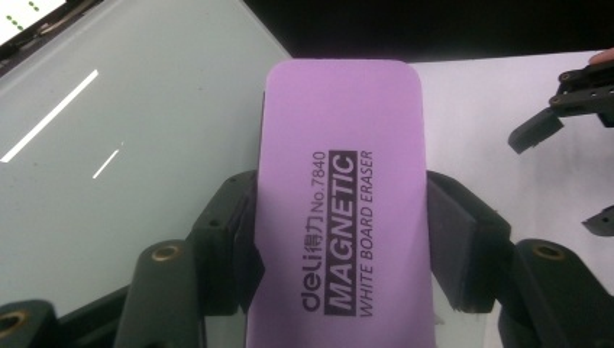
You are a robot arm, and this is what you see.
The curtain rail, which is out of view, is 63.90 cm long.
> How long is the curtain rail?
63.90 cm
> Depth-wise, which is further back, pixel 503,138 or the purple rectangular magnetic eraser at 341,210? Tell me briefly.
I'd go with pixel 503,138.
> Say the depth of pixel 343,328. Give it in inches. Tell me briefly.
3.0 inches from the camera.
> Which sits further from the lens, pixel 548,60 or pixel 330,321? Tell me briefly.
My answer is pixel 548,60.
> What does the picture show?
A black gripper holds a purple magnetic whiteboard eraser above a pale, glossy surface and a white sheet, with part of another dark mechanical gripper at the right.
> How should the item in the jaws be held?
Firmly by its two long sides
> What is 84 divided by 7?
12
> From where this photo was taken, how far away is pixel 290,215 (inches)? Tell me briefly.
3.3 inches.
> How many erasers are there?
There is one eraser.
